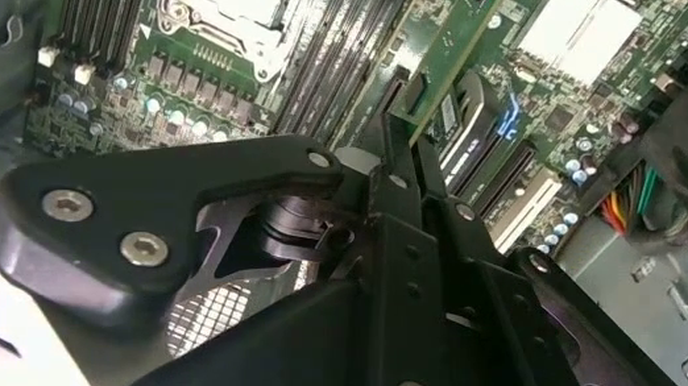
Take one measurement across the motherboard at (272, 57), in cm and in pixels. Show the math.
Actual span ≈ 33.3 cm
Endpoints: (38, 57), (683, 57)
Apparent span = 683 - 38 = 645 px
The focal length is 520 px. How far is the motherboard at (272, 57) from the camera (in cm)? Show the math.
Depth = focal length × actual span / apparent span = 520 × 33.3 / 645 = 26.8 cm
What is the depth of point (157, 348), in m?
0.072
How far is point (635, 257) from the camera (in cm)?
26.6
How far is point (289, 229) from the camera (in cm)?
10.9
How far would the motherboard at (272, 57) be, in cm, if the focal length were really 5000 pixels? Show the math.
Depth = focal length × actual span / apparent span = 5000 × 33.3 / 645 = 258.1 cm
